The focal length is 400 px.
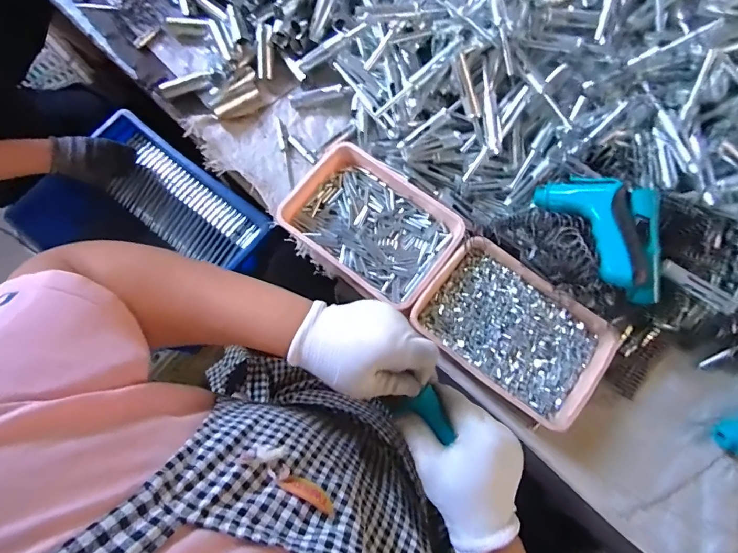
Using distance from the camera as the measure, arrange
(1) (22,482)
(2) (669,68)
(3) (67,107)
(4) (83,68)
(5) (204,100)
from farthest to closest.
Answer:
(4) (83,68) → (3) (67,107) → (5) (204,100) → (2) (669,68) → (1) (22,482)

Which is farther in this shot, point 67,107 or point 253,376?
point 67,107

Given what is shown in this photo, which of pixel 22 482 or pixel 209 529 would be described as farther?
pixel 209 529

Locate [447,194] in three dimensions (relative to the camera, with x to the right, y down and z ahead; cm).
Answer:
(9.9, -10.3, 50.1)

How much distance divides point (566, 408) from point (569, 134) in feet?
1.055

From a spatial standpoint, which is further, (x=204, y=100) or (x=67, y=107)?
(x=67, y=107)

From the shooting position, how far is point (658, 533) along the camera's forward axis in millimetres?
418

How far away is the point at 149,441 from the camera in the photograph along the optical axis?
0.242 m

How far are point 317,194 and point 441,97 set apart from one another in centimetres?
21.2

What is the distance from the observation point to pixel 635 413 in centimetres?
45.3

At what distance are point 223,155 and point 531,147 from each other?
40.6 cm

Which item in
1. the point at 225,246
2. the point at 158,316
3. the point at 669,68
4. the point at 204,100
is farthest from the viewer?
the point at 225,246

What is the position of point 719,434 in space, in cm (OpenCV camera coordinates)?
(38.3, 17.2, 43.4)

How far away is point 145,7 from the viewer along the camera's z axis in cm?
60.0

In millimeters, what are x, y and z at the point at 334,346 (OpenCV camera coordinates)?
(-28, 56, 319)

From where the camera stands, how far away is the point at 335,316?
0.333 metres

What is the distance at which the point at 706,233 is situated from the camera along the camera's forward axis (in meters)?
0.464

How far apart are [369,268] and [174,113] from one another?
37.7 cm

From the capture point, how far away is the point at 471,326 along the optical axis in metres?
0.465

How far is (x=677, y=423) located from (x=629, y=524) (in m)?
0.124

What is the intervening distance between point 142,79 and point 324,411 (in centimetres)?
54.7

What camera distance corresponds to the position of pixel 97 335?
270mm

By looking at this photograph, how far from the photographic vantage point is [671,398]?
1.501 feet
